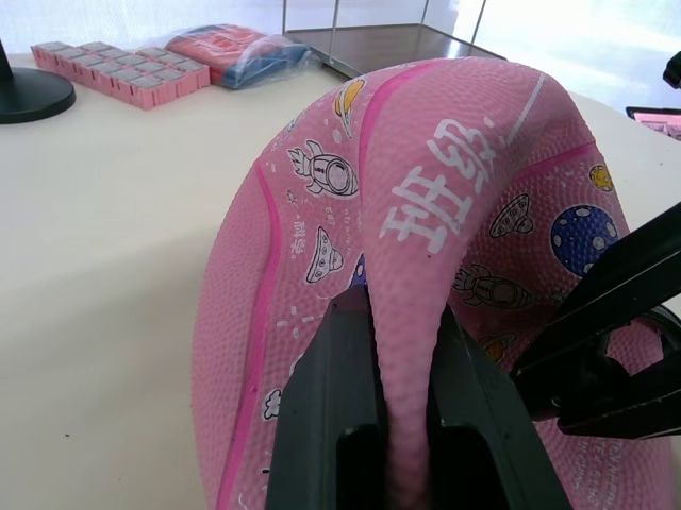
Could you estimate how far the surface at (252, 323) is from the camera? Reply in plain English. About 11 cm.
Depth reading at the surface at (358, 260)? Reply in plain English. It's roughly 11 cm from the lens.
The surface at (586, 370): less than 20 cm from camera? Yes
